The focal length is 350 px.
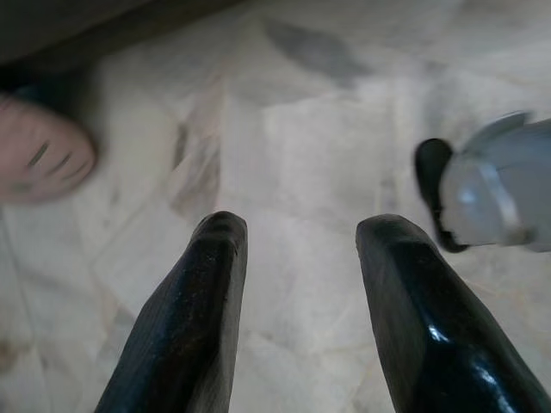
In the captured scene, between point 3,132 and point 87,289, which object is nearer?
point 3,132

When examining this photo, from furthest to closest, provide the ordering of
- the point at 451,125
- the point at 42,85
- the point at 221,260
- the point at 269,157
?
the point at 42,85 > the point at 269,157 > the point at 451,125 > the point at 221,260

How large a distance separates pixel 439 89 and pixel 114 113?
712 mm

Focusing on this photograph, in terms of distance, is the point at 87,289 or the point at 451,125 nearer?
the point at 451,125

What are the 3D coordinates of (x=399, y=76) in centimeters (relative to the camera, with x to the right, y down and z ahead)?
(20.7, -22.1, 59.7)

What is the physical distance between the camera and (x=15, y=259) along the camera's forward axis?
3.138ft

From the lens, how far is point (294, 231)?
0.69 meters

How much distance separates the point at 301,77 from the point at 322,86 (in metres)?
0.05

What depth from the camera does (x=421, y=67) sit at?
0.58 meters

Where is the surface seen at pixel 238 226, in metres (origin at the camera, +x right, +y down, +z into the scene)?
(-0.010, 0.006, 0.090)

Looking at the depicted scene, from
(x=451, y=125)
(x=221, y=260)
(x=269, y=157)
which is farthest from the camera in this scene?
(x=269, y=157)

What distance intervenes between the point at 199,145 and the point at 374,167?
37.1cm

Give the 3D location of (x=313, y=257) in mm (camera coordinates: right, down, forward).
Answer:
(68, 103, 678)

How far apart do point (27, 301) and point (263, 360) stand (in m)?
0.71

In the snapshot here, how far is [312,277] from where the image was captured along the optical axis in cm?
68.3

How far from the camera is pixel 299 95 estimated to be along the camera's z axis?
0.67 m

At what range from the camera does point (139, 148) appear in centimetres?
81.2

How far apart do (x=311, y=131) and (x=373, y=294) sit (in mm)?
592

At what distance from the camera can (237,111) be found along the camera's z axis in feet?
2.38

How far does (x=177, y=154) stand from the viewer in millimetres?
775

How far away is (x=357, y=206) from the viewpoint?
642 mm

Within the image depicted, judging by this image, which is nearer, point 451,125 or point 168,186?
point 451,125

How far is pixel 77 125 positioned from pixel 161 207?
0.31m
